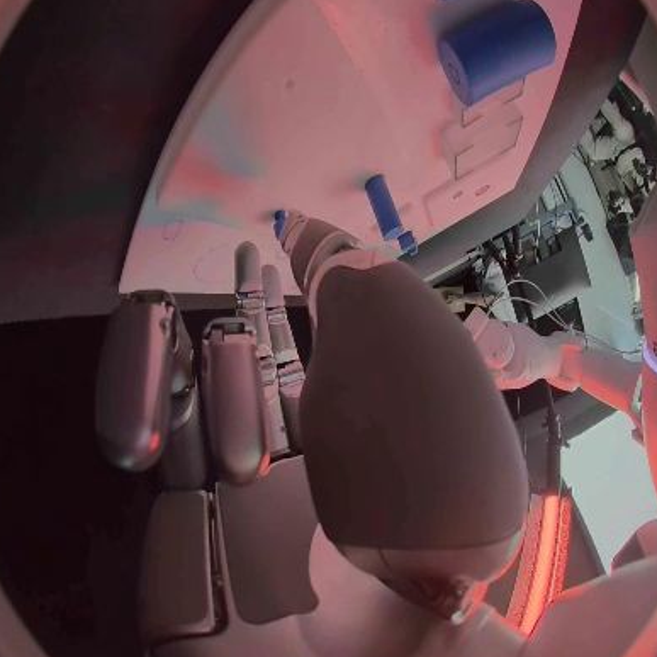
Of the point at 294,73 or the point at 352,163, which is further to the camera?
the point at 352,163

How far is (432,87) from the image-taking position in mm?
99

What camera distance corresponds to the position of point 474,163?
186 mm

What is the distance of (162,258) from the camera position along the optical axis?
15.0 cm

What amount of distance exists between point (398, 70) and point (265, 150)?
8.1 cm

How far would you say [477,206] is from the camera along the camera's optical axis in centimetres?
30.0

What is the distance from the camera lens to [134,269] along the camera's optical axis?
0.469 ft

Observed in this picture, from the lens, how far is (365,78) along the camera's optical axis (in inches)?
3.48

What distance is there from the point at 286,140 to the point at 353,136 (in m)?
0.045

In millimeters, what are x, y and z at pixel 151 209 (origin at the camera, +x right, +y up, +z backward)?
(-110, 58, -109)

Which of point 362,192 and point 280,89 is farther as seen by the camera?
point 362,192

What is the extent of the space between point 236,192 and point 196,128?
0.167 feet

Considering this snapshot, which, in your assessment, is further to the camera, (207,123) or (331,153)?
(331,153)

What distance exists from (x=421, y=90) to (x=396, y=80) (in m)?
0.023

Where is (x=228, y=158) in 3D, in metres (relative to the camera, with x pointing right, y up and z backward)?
(-0.055, 0.073, -0.103)

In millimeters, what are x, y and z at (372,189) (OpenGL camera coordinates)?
(36, 90, -169)

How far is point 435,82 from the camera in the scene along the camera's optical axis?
0.316 feet

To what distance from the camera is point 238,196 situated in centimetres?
13.3

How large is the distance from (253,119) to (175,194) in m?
0.057

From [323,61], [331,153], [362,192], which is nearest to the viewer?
[323,61]

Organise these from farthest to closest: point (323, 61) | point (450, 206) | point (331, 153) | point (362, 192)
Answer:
point (450, 206) → point (362, 192) → point (331, 153) → point (323, 61)

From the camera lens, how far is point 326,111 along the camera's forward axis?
0.100m

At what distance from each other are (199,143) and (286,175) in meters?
0.060
